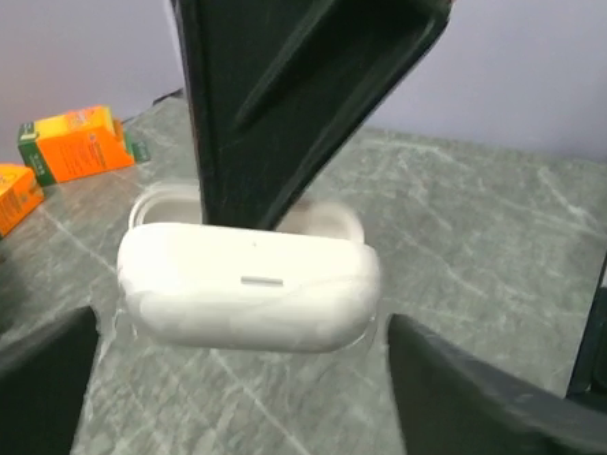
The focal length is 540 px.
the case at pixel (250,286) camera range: 12 cm.
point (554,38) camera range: 63 cm.
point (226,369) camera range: 43 cm.
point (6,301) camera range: 52 cm.
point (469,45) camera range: 68 cm.
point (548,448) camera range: 6 cm.
